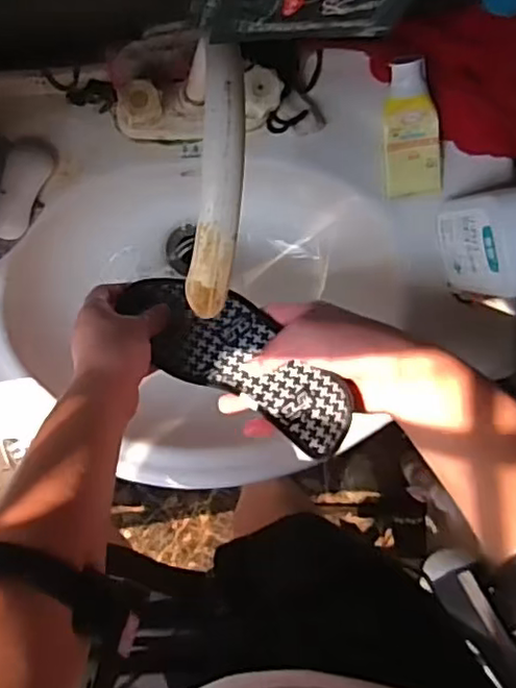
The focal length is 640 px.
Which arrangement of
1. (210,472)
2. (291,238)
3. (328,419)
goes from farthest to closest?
(291,238) > (210,472) > (328,419)

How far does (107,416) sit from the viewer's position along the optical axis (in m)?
0.458

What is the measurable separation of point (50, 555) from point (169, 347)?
0.820 ft

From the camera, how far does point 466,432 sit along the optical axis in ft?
1.387

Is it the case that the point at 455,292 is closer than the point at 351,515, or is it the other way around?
the point at 455,292

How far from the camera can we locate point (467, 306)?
2.096 feet

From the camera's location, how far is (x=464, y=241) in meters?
0.563

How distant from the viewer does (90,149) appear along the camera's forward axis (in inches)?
21.75

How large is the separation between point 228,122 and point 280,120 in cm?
26.6

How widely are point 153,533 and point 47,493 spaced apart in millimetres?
985

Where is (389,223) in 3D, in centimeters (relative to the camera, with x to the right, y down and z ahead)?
(11.9, -11.6, 62.4)

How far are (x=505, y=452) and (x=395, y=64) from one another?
0.333 meters

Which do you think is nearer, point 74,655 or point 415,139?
point 74,655

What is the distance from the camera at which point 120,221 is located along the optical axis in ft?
2.133

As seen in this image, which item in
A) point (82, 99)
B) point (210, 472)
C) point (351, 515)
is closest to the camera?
point (82, 99)

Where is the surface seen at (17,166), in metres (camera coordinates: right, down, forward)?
(-0.215, -0.160, 0.533)

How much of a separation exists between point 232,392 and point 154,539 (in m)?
0.875

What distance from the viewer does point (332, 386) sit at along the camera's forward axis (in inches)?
19.30

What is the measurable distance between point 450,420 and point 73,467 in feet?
0.791

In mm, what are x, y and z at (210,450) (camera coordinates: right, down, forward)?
(-48, 97, 608)

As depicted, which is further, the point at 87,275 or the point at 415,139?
the point at 87,275

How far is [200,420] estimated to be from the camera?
0.625 meters

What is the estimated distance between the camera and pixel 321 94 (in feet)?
1.942
